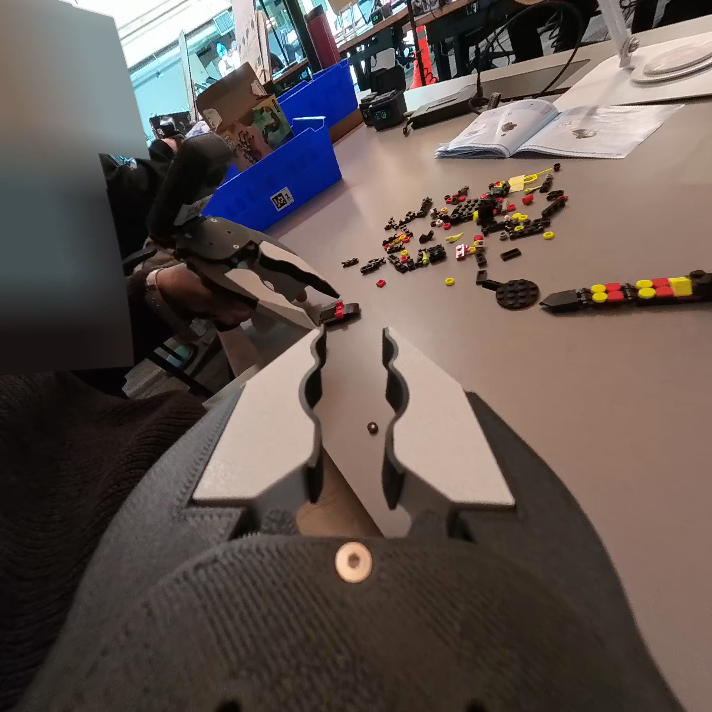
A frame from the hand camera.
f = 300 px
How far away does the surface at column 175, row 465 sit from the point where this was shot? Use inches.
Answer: approximately 2.8 in
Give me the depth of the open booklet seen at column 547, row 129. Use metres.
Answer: approximately 0.385 m
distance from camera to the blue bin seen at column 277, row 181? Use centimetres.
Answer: approximately 56.2 cm
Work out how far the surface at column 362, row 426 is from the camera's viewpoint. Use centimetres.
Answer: approximately 23.2 cm
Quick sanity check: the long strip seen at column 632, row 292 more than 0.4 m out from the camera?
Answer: no
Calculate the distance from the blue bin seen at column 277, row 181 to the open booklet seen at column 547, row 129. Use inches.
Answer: approximately 17.1 in
